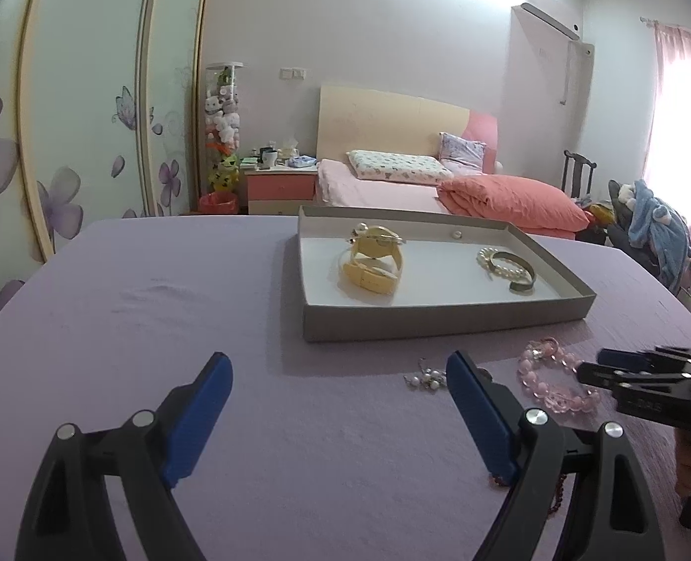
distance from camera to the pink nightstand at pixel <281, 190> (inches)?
75 in

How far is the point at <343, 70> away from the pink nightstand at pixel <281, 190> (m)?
1.01 m

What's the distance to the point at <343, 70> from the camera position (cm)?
182 cm

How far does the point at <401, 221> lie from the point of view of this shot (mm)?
413 mm

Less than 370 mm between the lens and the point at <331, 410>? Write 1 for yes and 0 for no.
1

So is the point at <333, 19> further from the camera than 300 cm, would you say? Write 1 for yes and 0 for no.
0

